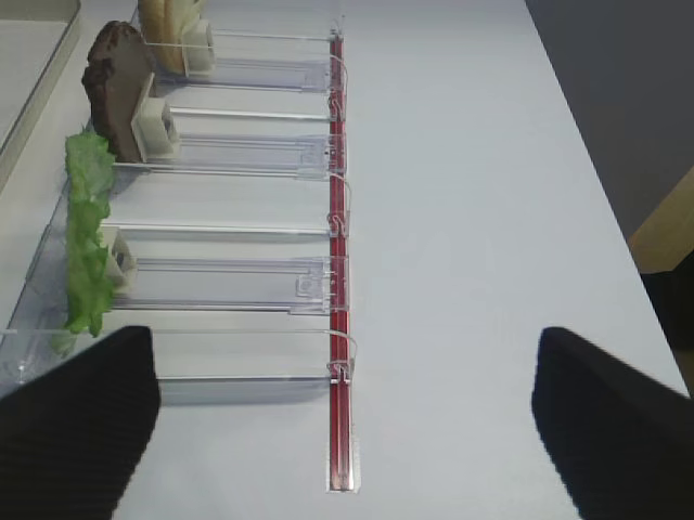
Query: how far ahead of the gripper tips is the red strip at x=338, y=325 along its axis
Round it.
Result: ~17 centimetres
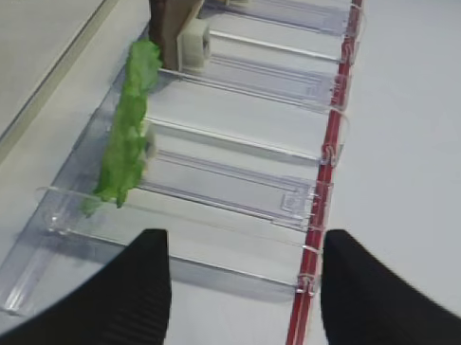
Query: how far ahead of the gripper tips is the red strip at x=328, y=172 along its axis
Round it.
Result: ~22 centimetres
